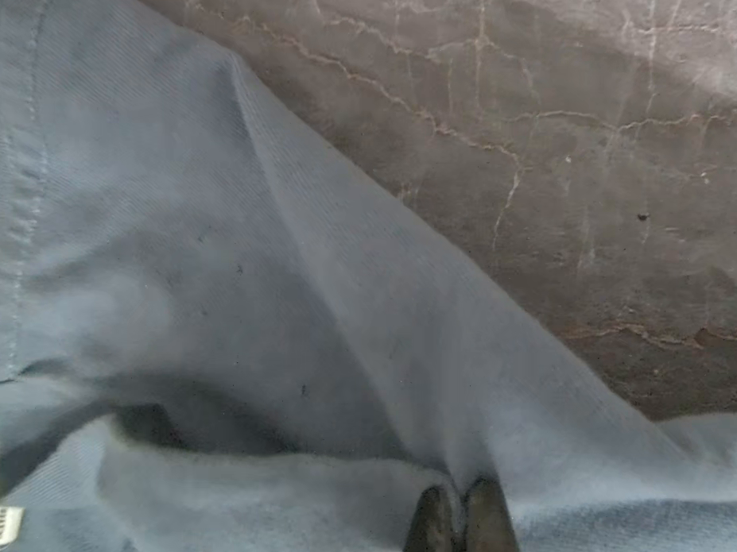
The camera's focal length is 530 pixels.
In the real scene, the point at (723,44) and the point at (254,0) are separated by 4.9 inches, point to point.
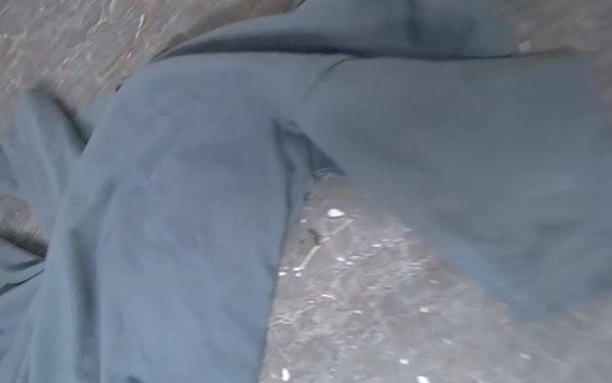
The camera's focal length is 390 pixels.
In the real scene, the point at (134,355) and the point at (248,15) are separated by 9.5 inches, point to point.
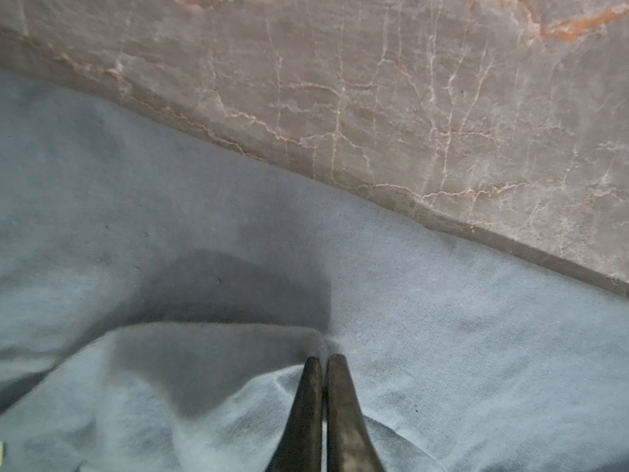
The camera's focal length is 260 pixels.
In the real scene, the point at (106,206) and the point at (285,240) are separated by 2.4 inches, point to point.
